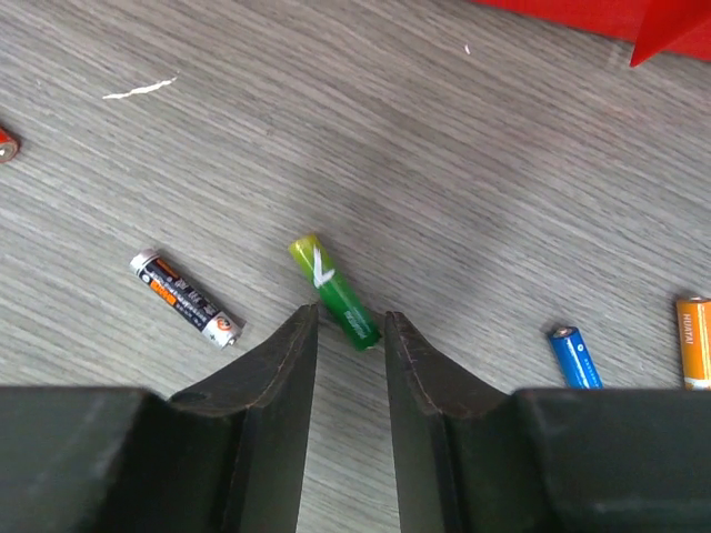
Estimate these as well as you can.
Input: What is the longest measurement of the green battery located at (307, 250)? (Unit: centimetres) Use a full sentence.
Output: The estimate for the length of the green battery located at (307, 250) is 4.4 centimetres.
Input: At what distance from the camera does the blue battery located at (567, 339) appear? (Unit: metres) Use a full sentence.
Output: From the viewpoint of this photo, the blue battery located at (567, 339) is 0.141 metres away.
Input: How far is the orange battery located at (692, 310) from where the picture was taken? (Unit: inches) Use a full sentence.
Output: The camera sees the orange battery located at (692, 310) at a depth of 5.6 inches.
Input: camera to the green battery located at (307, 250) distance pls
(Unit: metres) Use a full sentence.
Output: The camera sees the green battery located at (307, 250) at a depth of 0.145 metres.
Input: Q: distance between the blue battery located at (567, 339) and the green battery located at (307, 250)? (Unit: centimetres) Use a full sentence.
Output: The distance from the blue battery located at (567, 339) to the green battery located at (307, 250) is 9.0 centimetres.
